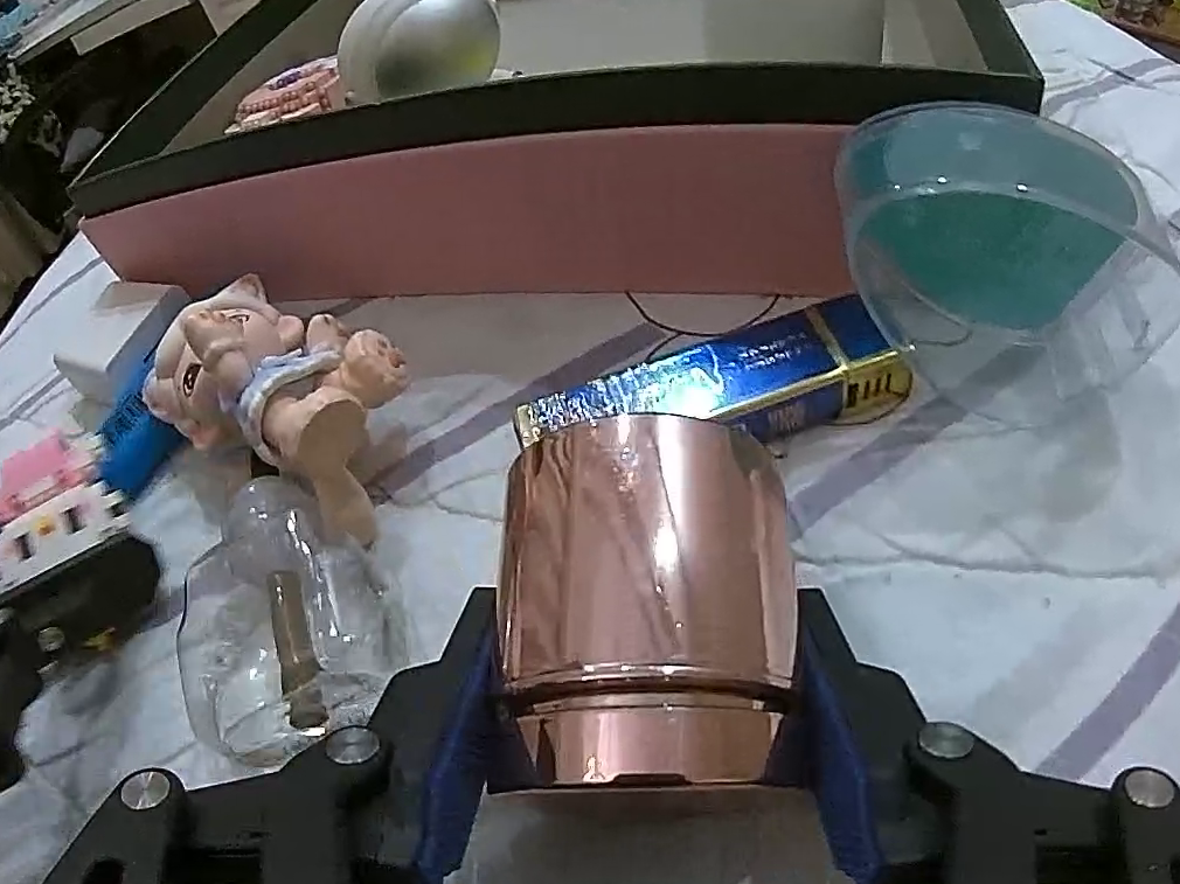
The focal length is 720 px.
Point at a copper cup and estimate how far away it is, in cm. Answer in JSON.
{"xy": [646, 564], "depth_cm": 9.3}
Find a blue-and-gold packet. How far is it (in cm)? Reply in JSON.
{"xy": [821, 363], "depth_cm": 13.8}
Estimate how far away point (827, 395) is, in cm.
13.8
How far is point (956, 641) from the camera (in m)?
0.111
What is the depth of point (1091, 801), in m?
0.065
